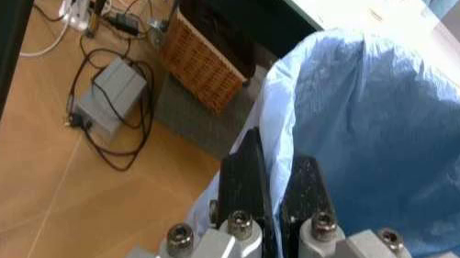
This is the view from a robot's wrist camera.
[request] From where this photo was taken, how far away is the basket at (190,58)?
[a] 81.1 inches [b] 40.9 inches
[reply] b
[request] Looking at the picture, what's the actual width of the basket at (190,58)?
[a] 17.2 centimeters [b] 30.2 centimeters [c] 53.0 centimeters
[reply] a
